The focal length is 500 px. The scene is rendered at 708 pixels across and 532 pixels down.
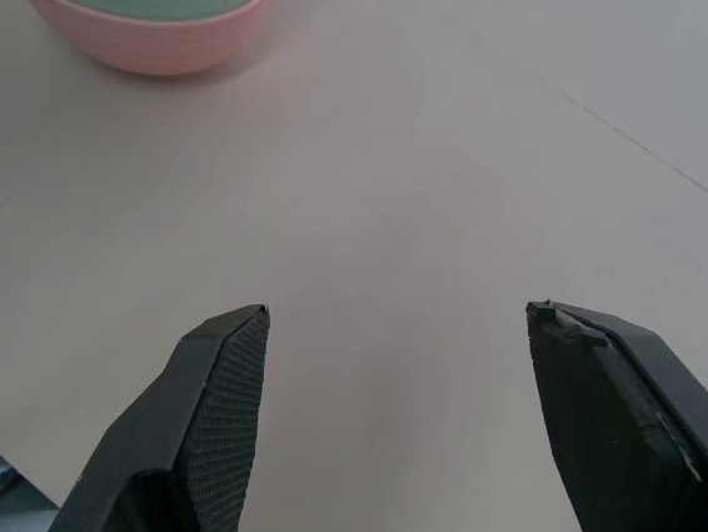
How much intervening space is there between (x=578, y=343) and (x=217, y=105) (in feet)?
0.838

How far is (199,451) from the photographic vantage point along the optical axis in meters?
0.062

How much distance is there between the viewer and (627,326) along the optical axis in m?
0.076

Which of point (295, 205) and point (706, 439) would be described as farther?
point (295, 205)

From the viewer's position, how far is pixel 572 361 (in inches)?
3.10

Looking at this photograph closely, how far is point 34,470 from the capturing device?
0.604 ft

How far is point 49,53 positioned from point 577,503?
0.318 m

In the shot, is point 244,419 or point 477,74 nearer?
point 244,419

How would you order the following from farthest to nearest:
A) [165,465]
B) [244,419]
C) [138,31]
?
[138,31], [244,419], [165,465]

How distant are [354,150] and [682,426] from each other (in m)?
0.254

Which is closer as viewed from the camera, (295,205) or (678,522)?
(678,522)

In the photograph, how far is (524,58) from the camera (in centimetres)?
38.6

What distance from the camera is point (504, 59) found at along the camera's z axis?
1.239 feet

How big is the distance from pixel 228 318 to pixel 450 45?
34.2 cm

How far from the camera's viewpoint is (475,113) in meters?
0.338

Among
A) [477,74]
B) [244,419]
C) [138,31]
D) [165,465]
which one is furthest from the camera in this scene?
[477,74]

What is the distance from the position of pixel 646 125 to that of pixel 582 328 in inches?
15.07

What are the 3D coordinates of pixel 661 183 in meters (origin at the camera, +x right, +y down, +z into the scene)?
(0.224, -0.060, 0.356)

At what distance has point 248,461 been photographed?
8.2 cm

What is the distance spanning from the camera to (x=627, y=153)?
0.363 metres

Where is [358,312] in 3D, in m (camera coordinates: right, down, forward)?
(0.002, 0.022, 0.231)

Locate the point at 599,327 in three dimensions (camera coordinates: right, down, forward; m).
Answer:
(0.038, 0.010, 0.076)
